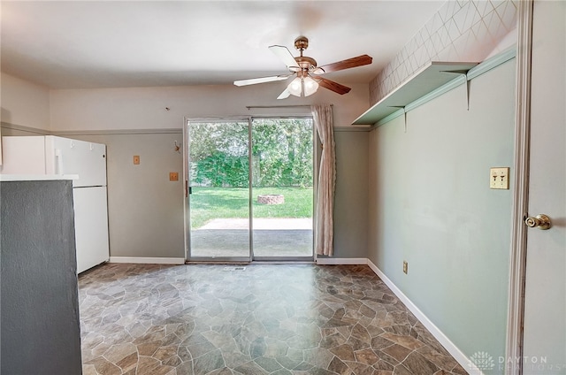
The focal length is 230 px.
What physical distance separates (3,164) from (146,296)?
2.19m

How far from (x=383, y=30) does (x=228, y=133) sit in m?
2.29

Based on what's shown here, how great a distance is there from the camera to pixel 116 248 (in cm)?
356

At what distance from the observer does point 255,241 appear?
362 cm

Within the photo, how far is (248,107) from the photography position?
11.1 feet

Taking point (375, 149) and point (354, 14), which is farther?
point (375, 149)

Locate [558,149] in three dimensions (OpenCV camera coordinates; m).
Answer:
(1.13, -0.16, 0.96)

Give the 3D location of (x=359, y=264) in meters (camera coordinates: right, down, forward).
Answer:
(1.12, 1.12, 3.44)

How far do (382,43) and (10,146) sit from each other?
4.15m

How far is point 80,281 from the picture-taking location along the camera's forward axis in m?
2.92

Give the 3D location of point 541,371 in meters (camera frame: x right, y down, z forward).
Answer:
(1.13, 0.80, 1.02)

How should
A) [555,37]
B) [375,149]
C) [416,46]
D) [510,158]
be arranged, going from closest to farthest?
[555,37], [510,158], [416,46], [375,149]

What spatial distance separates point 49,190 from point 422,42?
278cm

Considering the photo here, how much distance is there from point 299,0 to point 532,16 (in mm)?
1337

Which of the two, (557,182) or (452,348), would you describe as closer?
(557,182)

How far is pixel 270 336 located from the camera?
6.29 feet

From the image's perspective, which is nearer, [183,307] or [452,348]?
[452,348]

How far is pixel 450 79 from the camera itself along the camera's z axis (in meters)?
1.64

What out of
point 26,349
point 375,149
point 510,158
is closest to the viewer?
point 26,349

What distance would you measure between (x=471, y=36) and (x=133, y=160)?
4.05 meters

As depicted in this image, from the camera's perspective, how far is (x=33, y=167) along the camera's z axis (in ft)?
8.61

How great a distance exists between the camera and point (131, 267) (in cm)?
338

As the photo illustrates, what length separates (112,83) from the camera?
10.8 ft
